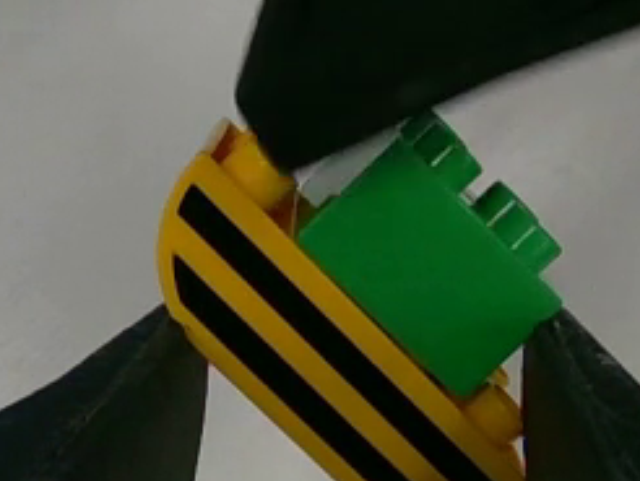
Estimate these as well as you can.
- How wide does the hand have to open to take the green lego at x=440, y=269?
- Around 3.0 centimeters.
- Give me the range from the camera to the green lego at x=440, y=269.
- Around 12.9 centimeters.
